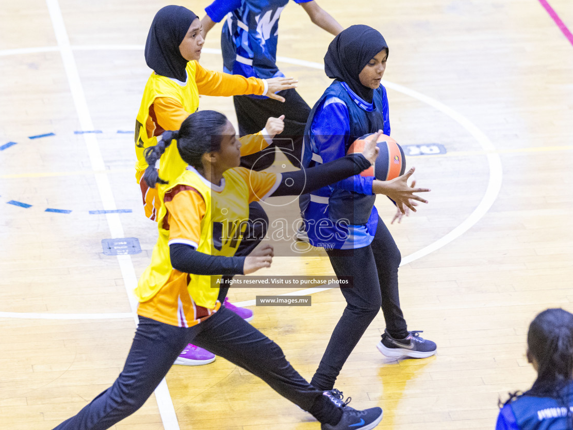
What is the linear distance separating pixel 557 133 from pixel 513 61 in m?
2.39

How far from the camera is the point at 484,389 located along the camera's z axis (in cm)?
989

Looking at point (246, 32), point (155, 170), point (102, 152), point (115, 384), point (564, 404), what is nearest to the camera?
point (564, 404)

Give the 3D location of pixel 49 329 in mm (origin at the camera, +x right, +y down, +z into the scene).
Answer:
(-1396, 675, 10799)

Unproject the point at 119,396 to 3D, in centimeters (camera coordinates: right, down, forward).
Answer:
(-72, 78, 787)

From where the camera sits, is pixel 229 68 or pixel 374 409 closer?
pixel 374 409

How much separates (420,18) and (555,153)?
465 cm

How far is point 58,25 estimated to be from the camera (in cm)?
1836

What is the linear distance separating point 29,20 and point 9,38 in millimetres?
784

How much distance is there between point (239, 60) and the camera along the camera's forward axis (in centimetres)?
1199

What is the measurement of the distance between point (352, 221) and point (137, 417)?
1620 mm

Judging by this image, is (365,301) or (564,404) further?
(365,301)

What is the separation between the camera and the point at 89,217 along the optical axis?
13.0 metres

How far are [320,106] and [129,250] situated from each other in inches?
154

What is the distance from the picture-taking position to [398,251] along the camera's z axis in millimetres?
9735

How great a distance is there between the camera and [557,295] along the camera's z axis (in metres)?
11.4

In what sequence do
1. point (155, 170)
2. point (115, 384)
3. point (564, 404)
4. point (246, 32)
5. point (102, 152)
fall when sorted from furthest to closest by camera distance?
point (102, 152) → point (246, 32) → point (155, 170) → point (115, 384) → point (564, 404)

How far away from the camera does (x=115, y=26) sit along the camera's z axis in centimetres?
1838

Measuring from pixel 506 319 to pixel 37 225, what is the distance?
11.6 ft

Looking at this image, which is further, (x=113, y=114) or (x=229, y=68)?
(x=113, y=114)

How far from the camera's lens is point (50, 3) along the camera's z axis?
63.2 ft

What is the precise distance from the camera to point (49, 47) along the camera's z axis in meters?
17.5

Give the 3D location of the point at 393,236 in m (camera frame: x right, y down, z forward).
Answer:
(0.75, 0.15, 12.80)
